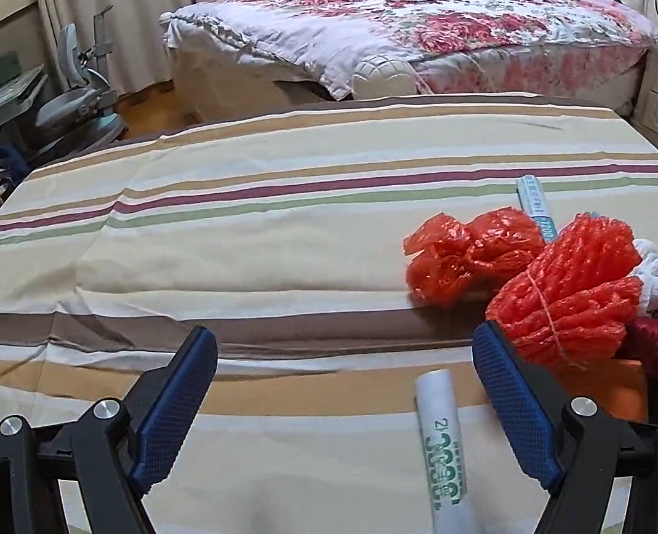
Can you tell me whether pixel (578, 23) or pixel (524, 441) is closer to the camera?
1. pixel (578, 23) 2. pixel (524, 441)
2
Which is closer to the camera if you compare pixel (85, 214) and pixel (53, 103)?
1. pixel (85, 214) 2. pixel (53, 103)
1
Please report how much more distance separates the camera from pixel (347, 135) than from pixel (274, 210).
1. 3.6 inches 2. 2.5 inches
2
